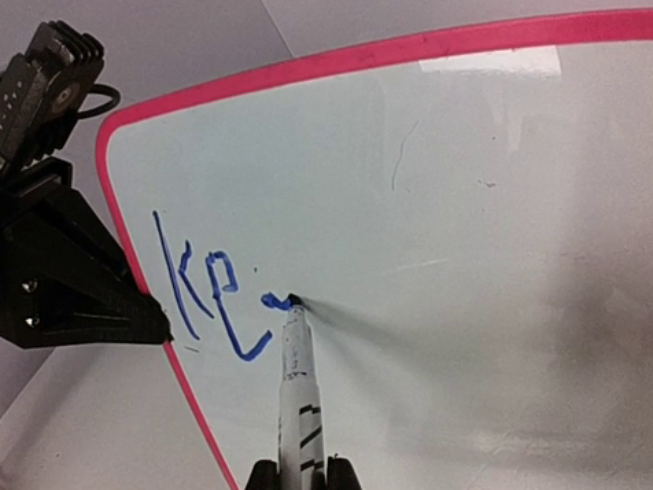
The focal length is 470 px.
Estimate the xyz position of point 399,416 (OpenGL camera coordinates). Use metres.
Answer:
(0.025, -0.057, -0.151)

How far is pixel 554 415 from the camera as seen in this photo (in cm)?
12.1

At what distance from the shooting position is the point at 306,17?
0.635m

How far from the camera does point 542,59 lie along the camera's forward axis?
85mm

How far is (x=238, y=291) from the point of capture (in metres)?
0.164

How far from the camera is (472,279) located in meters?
0.118

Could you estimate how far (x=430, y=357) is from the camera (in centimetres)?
13.5

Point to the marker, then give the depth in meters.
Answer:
(294, 380), 0.116 meters

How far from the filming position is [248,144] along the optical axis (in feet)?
0.439

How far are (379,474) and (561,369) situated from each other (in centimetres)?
8.9

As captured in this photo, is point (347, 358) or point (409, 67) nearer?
point (409, 67)

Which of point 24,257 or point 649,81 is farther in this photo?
point 24,257

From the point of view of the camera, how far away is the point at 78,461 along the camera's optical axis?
405 mm

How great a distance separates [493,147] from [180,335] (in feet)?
0.495

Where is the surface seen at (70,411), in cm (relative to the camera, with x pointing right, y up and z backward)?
(-28.7, -19.0, -45.9)

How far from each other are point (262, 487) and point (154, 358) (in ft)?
1.386
